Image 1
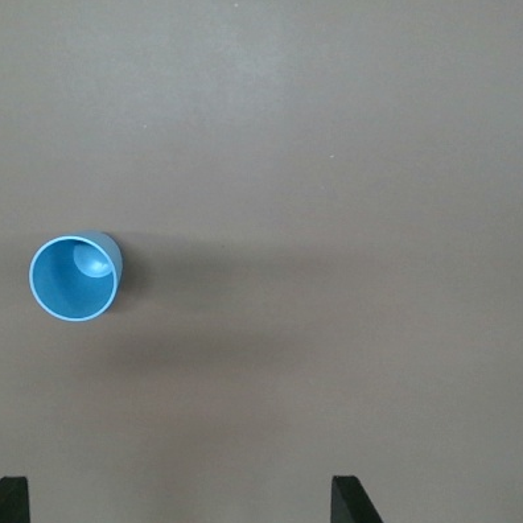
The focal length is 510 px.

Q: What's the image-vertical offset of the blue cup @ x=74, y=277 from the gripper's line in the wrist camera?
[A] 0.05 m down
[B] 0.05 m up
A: B
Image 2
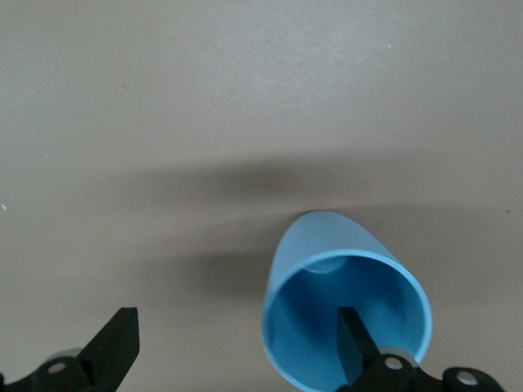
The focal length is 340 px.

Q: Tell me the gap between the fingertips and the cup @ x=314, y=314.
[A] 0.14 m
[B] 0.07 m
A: B
